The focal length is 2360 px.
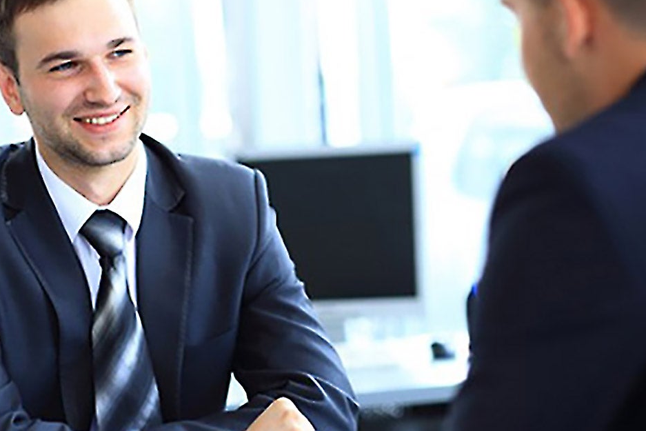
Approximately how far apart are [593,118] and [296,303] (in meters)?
1.87

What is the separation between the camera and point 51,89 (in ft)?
12.1

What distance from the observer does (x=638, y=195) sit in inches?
72.3

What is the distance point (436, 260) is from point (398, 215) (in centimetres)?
204

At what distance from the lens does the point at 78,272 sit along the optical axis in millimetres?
3571

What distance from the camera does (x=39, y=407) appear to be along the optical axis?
3559 millimetres

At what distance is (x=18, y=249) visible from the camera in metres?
3.57

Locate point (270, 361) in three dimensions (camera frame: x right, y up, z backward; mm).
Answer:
(-82, -227, -3678)

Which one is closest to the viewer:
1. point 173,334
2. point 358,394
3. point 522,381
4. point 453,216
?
point 522,381

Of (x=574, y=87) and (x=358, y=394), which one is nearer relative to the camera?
(x=574, y=87)

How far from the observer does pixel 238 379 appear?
12.4ft

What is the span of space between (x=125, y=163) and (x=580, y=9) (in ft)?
5.89

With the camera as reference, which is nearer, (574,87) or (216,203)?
(574,87)

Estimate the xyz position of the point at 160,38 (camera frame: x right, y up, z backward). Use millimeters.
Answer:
(-551, 603, -8018)

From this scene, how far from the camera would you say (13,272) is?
3555 millimetres

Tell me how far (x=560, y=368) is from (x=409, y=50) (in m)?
6.40

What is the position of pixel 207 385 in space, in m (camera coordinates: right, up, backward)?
(-0.18, -0.27, -3.72)

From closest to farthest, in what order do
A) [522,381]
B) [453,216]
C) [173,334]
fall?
1. [522,381]
2. [173,334]
3. [453,216]

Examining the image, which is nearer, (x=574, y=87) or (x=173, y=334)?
(x=574, y=87)

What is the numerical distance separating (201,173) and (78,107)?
28 centimetres

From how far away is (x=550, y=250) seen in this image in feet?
6.00

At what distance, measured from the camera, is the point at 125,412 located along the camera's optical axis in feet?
11.5

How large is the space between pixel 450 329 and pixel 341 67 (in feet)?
3.27
